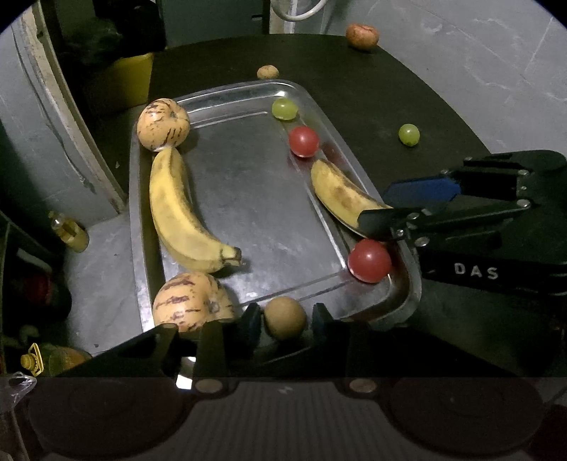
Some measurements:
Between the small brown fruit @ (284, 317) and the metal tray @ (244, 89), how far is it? Roughly 26.8 cm in a straight line.
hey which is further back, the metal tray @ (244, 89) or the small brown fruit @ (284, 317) It would be the metal tray.
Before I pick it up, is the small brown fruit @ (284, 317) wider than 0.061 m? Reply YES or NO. NO
